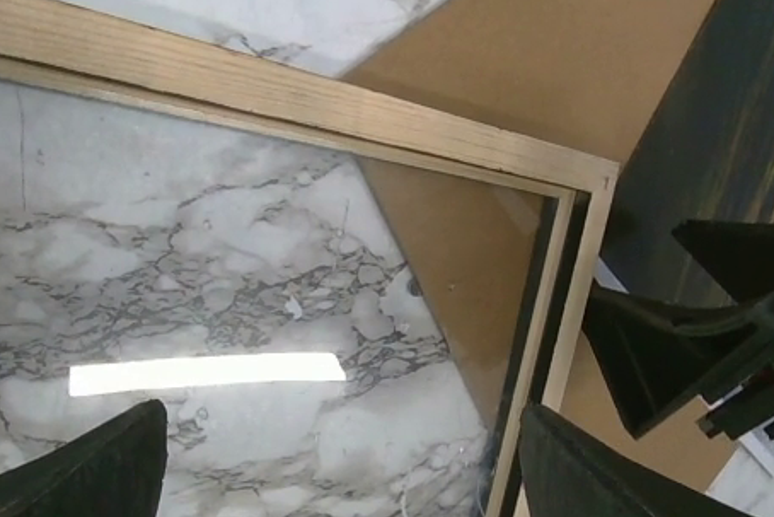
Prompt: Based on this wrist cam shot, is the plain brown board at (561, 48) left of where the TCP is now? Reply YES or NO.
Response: NO

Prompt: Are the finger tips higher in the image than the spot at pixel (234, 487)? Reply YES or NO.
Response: YES

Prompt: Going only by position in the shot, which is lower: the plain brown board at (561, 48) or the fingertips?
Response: the fingertips

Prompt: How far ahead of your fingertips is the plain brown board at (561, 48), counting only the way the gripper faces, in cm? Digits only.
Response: 20.0

